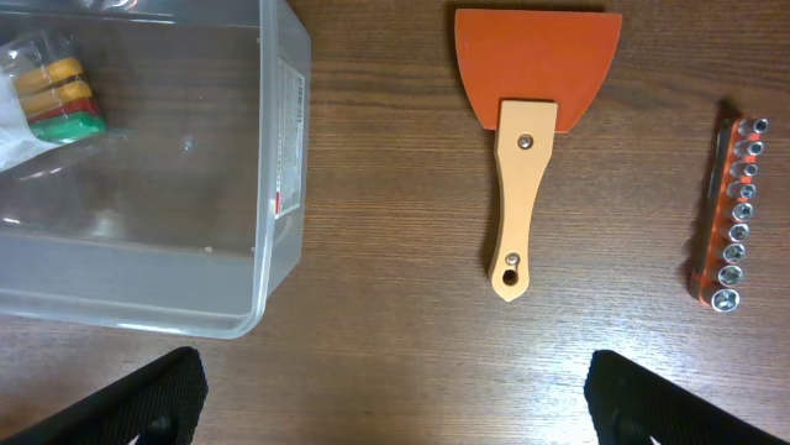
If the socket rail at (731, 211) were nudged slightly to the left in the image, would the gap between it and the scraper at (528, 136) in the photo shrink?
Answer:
yes
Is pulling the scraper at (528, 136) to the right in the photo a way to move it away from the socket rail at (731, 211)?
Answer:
no
